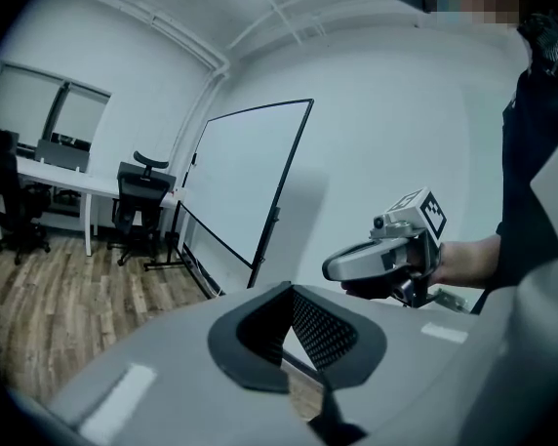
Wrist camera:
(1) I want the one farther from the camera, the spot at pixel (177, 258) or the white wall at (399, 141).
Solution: The spot at pixel (177, 258)
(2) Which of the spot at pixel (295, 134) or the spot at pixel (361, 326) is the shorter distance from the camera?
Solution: The spot at pixel (361, 326)
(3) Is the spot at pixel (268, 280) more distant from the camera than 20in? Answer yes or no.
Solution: Yes
